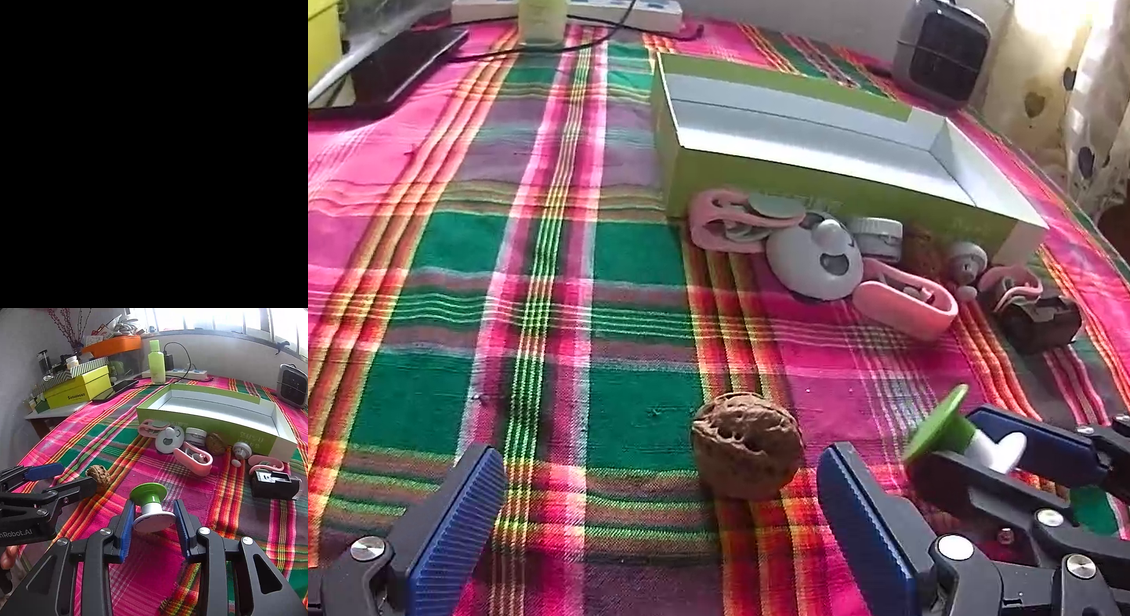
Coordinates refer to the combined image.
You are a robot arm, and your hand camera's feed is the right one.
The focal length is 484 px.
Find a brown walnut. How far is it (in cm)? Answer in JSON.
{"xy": [747, 447], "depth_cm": 12.0}
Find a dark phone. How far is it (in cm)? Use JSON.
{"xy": [394, 71], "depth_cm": 28.2}
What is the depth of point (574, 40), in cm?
39.9
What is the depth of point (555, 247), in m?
0.19
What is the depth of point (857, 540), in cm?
8.6
